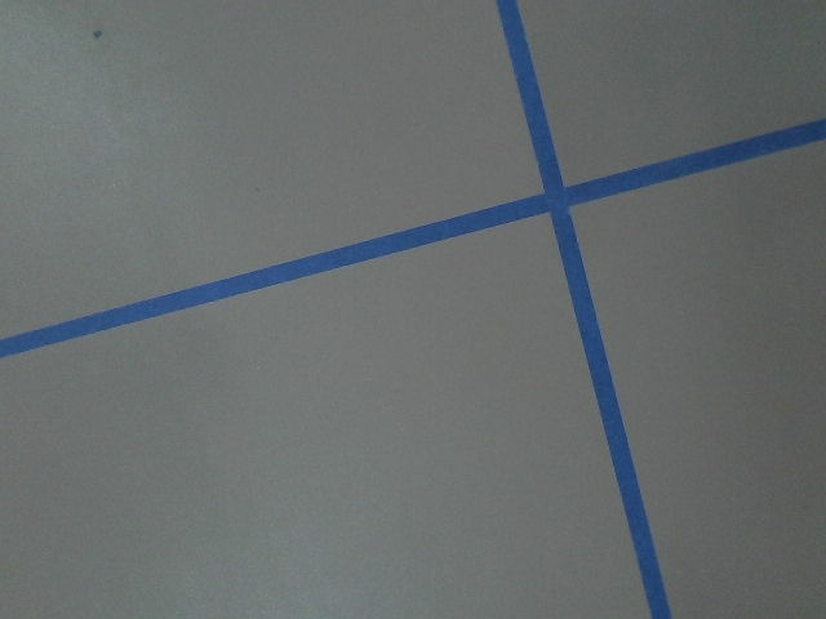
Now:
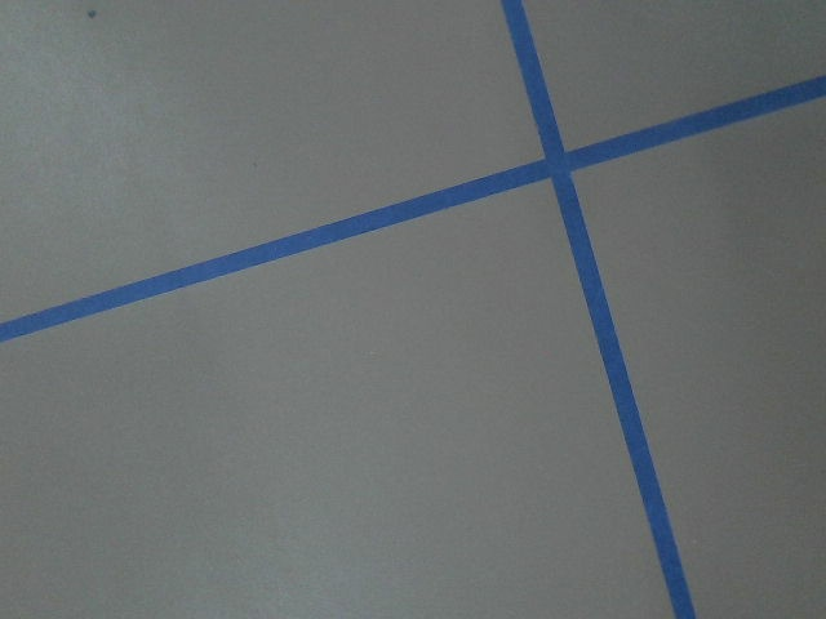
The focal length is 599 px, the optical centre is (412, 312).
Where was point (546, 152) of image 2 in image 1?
[545, 187]
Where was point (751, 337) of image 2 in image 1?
[742, 374]
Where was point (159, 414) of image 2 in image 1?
[158, 433]
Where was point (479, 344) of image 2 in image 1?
[475, 374]
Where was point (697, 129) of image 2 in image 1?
[696, 168]
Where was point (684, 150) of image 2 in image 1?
[682, 188]
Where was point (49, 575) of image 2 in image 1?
[47, 587]
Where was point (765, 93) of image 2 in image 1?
[764, 134]
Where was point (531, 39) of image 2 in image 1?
[534, 73]
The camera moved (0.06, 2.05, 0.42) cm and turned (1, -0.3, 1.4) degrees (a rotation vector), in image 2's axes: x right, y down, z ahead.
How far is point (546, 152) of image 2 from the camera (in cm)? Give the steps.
In image 1: (545, 187)
Lens distortion: small
Corrected for the turn = (545, 187) rotated by (-1, 0.3, -1.4) degrees = (545, 194)
Shift in y = 194 - 152 = 42 px
Pixels from centre = 194 - 312 = -118 px
Depth = (focal length · move down - pixels from centre · move ahead) / shift = (599 · 2.05 - (-118) · 0.42) / 42 = (1227.95 - (-49.56)) / 42 = 1277.51 / 42 = 30.4 cm
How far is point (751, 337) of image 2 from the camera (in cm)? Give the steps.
In image 1: (742, 374)
Lens distortion: small
Corrected for the turn = (742, 374) rotated by (-1, 0.3, -1.4) degrees = (748, 377)
Shift in y = 377 - 337 = 40 px
Pixels from centre = 377 - 312 = 65 px
Depth = (focal length · move down - pixels from centre · move ahead) / shift = (599 · 2.05 - 65 · 0.42) / 40 = (1227.95 - 27.3) / 40 = 1200.65 / 40 = 30.0 cm
